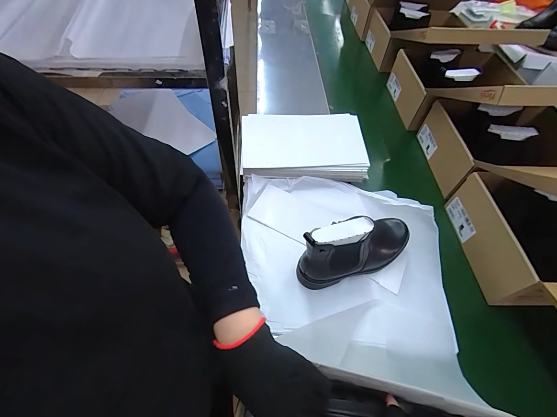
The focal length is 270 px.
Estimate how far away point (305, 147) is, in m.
0.695
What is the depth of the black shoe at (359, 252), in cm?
50.3
